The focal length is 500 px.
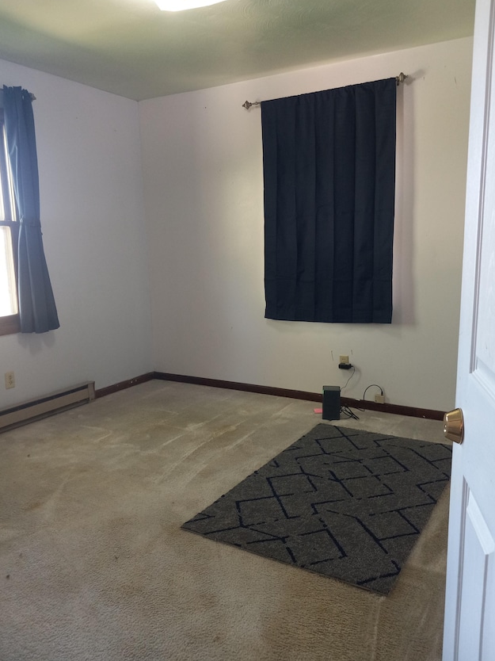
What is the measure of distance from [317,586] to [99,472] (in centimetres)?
148

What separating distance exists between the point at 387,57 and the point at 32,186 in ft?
8.58

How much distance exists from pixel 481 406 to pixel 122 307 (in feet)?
13.1

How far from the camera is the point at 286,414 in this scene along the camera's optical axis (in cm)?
378

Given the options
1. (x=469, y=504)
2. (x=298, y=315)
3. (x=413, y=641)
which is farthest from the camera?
(x=298, y=315)

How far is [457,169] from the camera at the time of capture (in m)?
3.34

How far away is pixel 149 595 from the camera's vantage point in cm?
186

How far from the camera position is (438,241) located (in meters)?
3.46

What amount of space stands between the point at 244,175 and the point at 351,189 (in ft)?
3.08

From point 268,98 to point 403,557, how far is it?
3325 millimetres

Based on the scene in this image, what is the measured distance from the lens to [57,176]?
12.7 feet

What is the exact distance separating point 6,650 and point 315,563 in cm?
113

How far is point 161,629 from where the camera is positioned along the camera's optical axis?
1.70m

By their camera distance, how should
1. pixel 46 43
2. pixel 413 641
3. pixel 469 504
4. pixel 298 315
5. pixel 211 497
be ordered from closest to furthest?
pixel 469 504, pixel 413 641, pixel 211 497, pixel 46 43, pixel 298 315

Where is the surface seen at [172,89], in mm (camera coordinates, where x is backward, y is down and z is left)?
(-4204, -2005, 628)

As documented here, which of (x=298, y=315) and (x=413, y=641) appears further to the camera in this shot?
(x=298, y=315)

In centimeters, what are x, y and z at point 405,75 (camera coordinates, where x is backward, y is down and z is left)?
(-339, -171, -106)

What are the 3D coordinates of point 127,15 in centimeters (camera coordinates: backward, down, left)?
(-276, -173, 66)

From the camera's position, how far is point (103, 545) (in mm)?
2173

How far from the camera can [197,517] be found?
2.37 meters

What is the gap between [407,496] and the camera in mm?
2529

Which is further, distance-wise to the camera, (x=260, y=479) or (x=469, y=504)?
(x=260, y=479)
